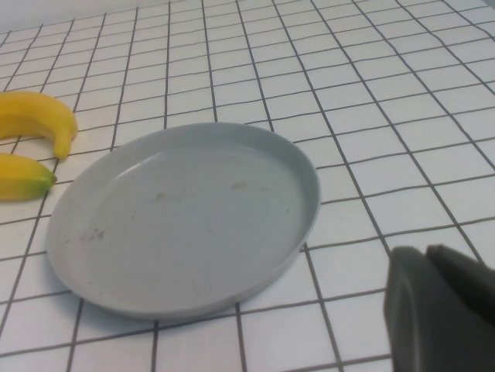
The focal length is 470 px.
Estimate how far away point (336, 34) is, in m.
0.538
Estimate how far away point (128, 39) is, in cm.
61.8
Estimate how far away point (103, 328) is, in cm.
28.1
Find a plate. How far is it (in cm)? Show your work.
Position in the image: (188, 218)
Edge pixels: (52, 264), (317, 179)
Size in the image = sqrt((317 - 52)**2 + (264 - 179)**2) = 278 px
Actual size ~ 18.7 cm
Depth = focal length * actual size / size in the image = 470 * 18.7 / 278 = 31.6 cm
